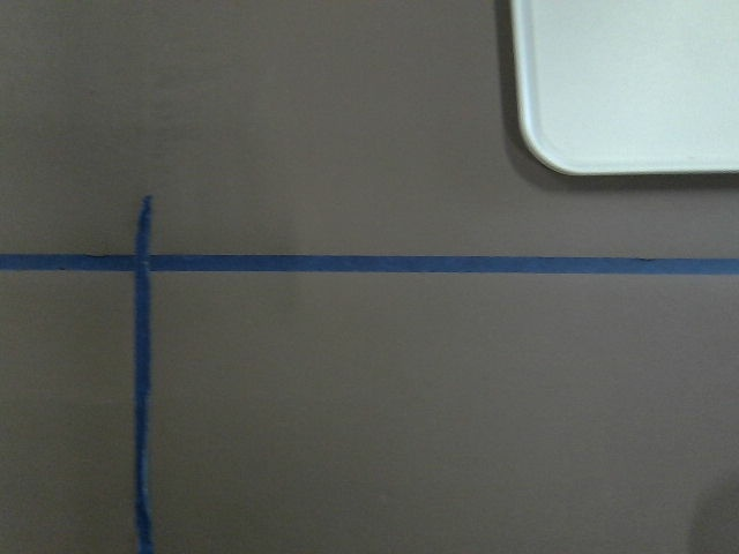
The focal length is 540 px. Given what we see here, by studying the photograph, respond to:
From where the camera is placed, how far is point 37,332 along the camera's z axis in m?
0.32

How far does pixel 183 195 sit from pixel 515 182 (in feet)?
0.66

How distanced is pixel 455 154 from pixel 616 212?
0.337ft

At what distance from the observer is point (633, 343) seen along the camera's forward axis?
1.052 ft

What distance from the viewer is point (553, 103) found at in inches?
12.83

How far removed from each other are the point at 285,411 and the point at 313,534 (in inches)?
2.92

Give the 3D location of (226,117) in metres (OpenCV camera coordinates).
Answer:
(-0.087, -0.099, 0.325)

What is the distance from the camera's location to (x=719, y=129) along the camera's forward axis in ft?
1.06

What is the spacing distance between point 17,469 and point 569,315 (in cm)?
34.2

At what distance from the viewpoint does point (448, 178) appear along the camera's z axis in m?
0.32

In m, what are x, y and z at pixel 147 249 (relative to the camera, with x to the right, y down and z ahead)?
(-0.134, -0.018, 0.322)

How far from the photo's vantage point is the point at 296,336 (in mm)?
320

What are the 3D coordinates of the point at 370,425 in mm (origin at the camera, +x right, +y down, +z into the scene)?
(0, 86, 318)

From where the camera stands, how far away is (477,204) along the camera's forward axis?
323 millimetres

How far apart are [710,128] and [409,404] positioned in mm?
247

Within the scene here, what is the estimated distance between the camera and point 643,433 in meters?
0.32

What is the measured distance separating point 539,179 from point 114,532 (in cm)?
32.9

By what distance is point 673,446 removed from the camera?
0.32 metres
